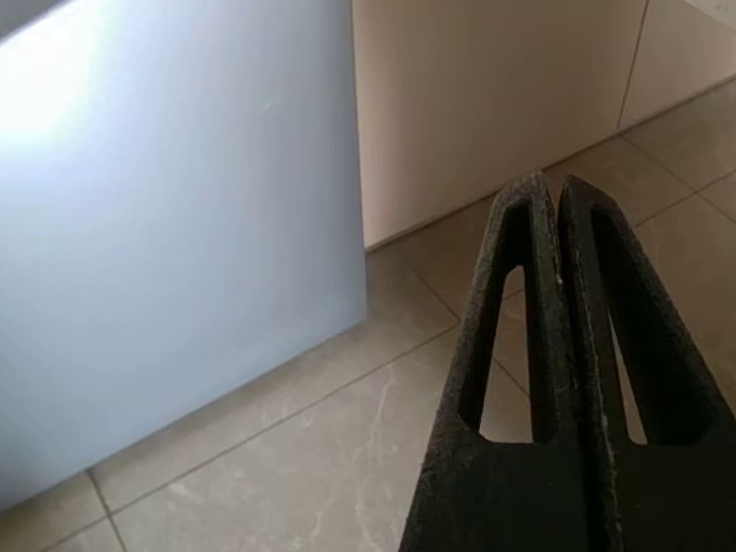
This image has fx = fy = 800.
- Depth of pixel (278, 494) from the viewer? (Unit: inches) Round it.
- 45 inches
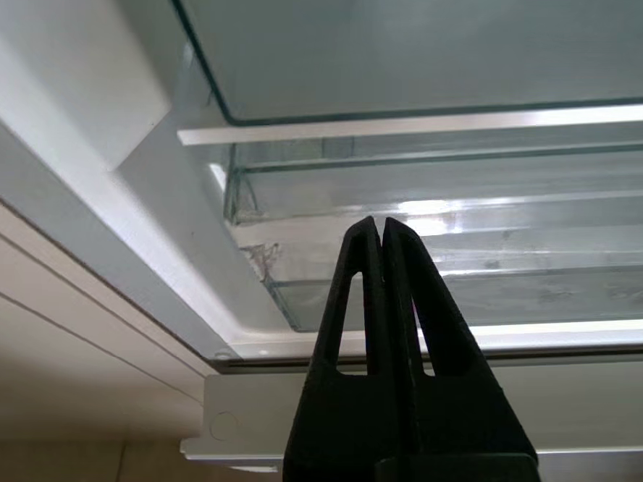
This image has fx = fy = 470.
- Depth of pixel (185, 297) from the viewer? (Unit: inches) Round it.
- 11 inches
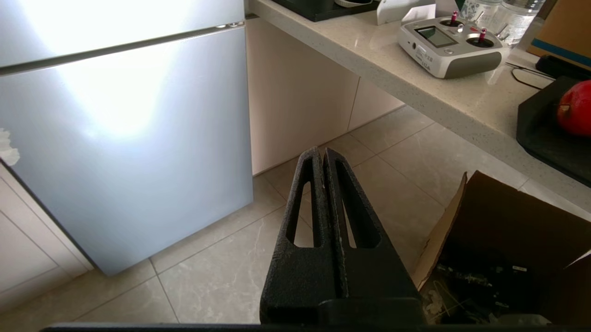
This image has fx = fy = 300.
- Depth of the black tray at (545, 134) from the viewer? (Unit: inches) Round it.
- 16 inches
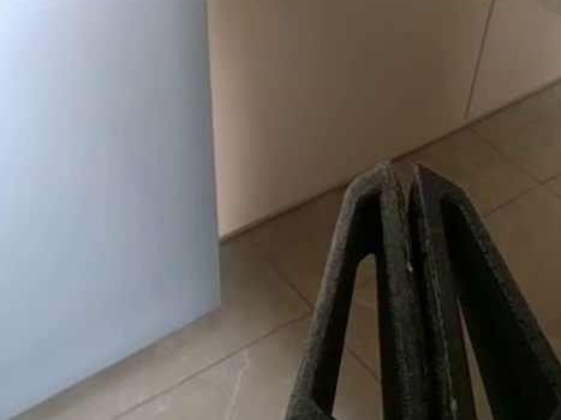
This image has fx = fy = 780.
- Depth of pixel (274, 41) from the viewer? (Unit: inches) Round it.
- 44 inches
